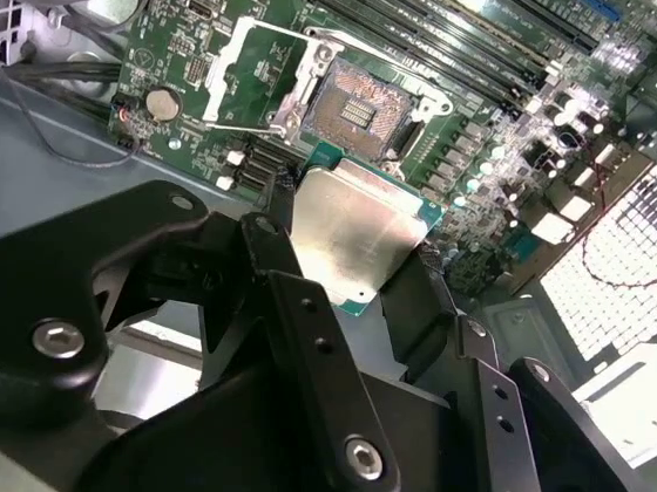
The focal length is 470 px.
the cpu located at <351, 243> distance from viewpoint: 14.8 centimeters
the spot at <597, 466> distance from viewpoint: 9.0 centimeters
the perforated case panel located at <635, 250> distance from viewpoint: 27.0 centimeters
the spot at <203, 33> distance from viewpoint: 27.2 centimeters
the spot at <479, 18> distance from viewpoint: 26.5 centimeters
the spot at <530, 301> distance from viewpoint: 32.0 centimeters
